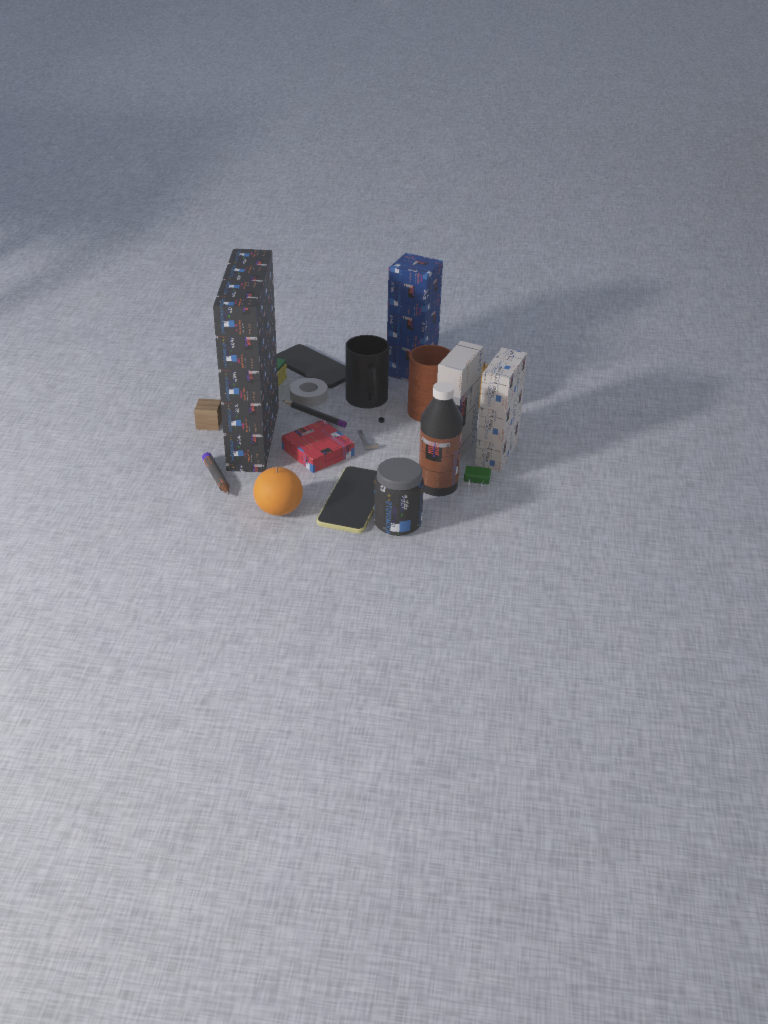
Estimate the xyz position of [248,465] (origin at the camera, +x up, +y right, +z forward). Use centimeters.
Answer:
(7.1, -20.8, 167.7)

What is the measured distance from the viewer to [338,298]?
216.7 centimetres

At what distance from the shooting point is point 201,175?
2690mm

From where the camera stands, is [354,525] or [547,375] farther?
[547,375]

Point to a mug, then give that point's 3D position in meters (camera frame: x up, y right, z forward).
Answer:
(366, 371), at (0.231, -0.029, 1.797)

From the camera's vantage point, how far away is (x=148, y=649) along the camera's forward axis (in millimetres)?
1372

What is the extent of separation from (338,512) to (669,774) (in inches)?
23.91

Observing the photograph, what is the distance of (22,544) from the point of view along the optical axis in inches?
60.36

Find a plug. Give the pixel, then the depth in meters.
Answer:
(477,475), 1.664 meters

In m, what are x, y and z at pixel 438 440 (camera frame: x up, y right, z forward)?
(0.104, 0.079, 1.584)

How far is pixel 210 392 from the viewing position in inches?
73.65

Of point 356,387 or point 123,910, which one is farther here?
point 356,387

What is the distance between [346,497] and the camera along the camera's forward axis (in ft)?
5.325

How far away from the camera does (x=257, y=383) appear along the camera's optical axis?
158.9 cm

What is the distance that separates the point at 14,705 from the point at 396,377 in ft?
2.969

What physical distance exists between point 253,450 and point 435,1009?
0.890 meters

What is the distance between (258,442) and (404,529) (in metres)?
0.273

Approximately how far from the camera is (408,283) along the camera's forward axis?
5.918 feet

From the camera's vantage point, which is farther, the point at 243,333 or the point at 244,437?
the point at 244,437
